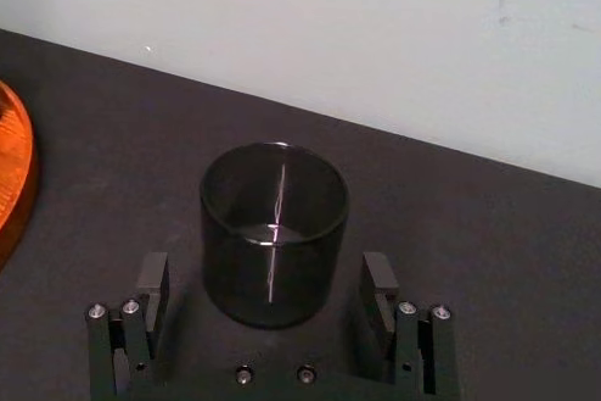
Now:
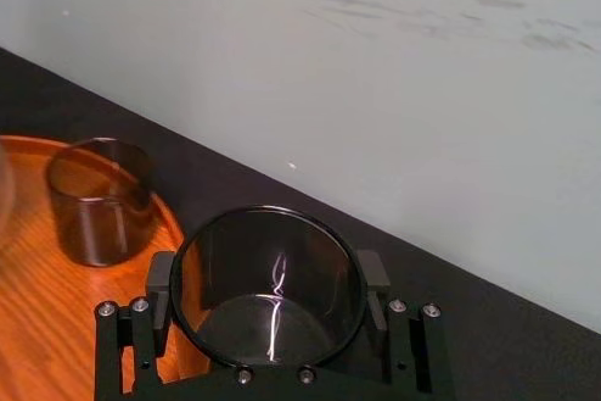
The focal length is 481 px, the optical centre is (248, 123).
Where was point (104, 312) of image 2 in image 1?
on the gripper
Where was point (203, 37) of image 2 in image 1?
out of view
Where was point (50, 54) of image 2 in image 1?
out of view
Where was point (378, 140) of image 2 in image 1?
[214, 1]
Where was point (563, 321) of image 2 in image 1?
[389, 136]
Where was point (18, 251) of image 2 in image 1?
out of view
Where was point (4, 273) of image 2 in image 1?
out of view
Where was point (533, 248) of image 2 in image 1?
[358, 76]
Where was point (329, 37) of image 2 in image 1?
out of view
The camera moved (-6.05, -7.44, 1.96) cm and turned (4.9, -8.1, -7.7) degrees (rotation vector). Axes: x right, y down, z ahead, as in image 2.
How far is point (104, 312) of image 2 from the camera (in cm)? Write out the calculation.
Same point in image 1: it moves with the camera, so can't triangulate
Depth by eye: about 14.9 cm
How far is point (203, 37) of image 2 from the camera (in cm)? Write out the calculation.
Same point in image 1: out of view, so can't triangulate
Depth by eye: about 42.2 cm
